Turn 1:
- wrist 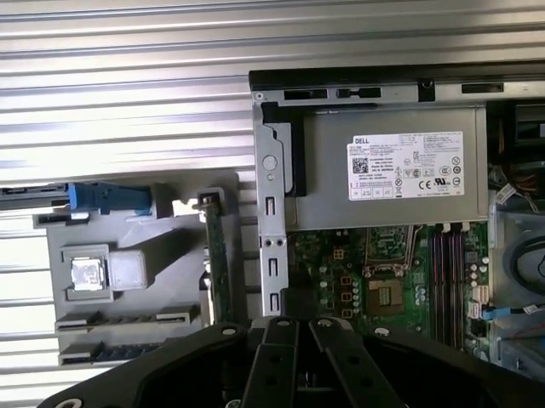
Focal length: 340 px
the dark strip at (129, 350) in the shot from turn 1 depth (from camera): 0.373 m
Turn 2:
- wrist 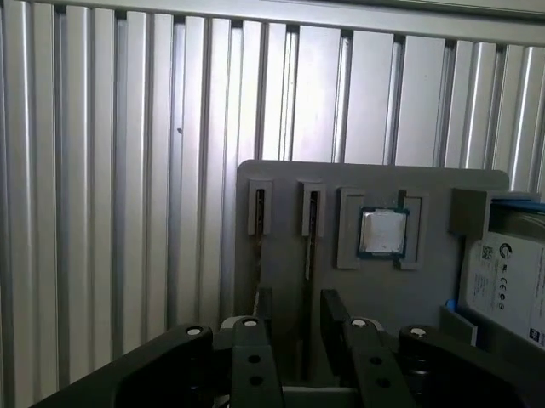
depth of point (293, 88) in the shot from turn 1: 0.209 m
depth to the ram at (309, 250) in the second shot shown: 0.241 m
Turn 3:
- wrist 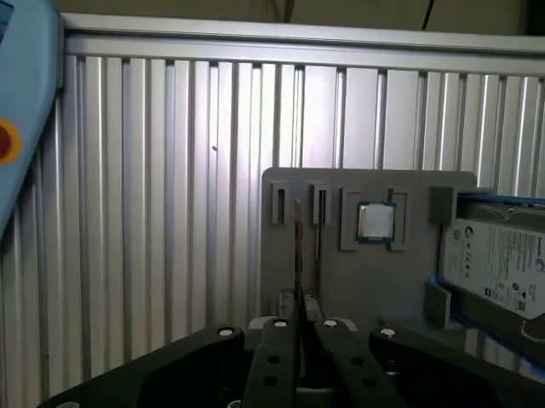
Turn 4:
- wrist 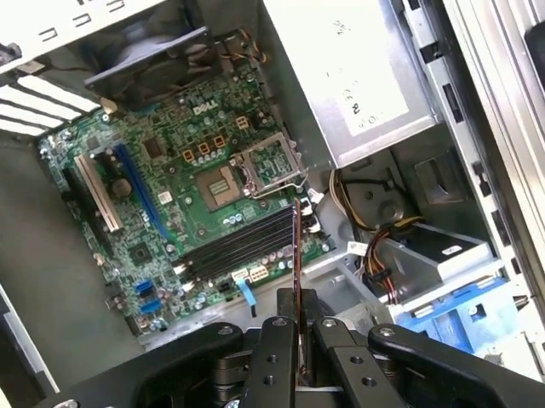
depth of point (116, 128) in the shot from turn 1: 0.376 m
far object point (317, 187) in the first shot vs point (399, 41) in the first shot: point (399, 41) in the first shot
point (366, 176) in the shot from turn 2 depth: 0.244 m
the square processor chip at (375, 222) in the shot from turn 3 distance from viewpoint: 0.306 m
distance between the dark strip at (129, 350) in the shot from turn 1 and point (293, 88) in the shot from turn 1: 0.334 m
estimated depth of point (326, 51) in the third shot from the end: 0.241 m
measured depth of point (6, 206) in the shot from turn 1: 0.225 m
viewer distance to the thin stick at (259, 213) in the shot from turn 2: 0.224 m
